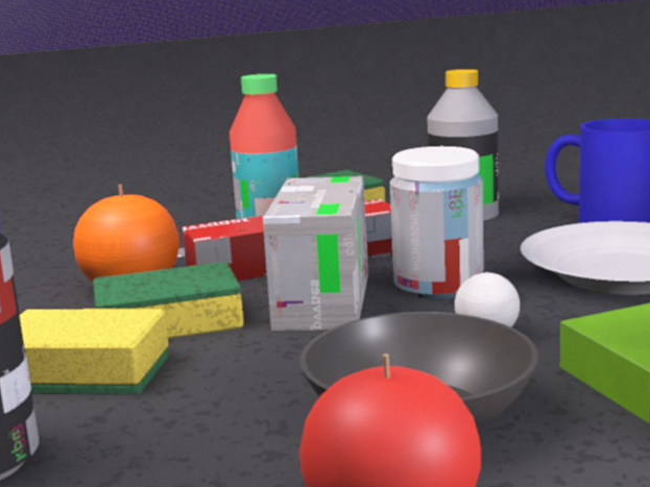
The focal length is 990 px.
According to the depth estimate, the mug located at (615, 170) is 84.2 centimetres from the camera.
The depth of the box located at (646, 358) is 53.4 centimetres.
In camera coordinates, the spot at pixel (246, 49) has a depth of 290.9 centimetres.
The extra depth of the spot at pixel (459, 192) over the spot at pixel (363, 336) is 11.5 centimetres.
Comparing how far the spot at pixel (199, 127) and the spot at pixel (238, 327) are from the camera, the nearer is the spot at pixel (238, 327).
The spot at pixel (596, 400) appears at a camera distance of 55.7 centimetres.
